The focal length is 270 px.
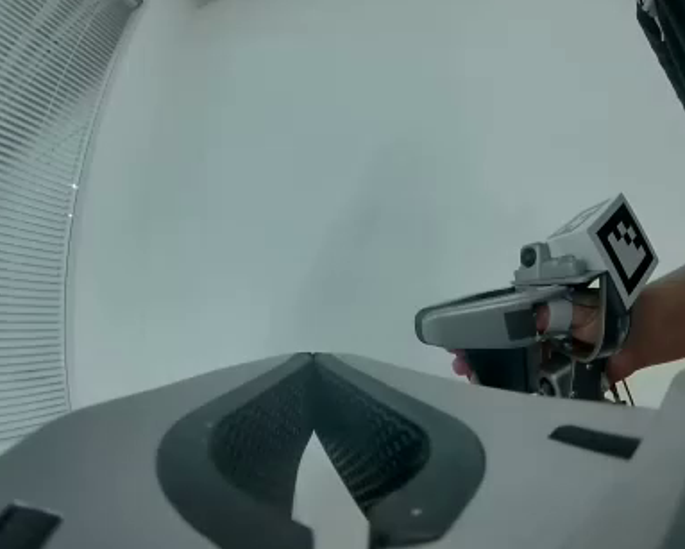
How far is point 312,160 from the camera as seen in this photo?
2.403ft

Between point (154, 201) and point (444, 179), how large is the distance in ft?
3.484

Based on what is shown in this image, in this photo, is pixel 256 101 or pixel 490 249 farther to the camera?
pixel 256 101

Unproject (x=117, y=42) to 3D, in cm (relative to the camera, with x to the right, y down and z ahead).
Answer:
(-89.7, -88.2, 60.0)

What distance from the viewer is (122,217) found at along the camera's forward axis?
0.776 m

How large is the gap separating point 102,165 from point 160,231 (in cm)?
33.1

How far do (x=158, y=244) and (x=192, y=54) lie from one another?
3.013 ft

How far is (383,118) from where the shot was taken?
2.199 ft

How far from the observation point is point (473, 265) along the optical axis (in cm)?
63.1

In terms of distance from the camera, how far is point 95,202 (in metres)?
0.671

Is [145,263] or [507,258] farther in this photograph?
[145,263]

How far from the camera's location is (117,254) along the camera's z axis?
76.6cm

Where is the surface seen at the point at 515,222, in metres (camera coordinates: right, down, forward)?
(0.426, -0.112, 0.597)

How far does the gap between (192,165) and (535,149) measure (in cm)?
111.9

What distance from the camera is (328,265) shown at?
731mm

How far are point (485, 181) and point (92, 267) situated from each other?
1195 mm

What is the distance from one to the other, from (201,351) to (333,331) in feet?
1.596

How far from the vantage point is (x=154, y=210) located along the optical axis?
921 mm

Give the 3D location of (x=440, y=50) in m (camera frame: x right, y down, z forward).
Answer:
(0.312, -0.648, 0.611)

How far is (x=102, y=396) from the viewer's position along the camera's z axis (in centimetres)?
68.4
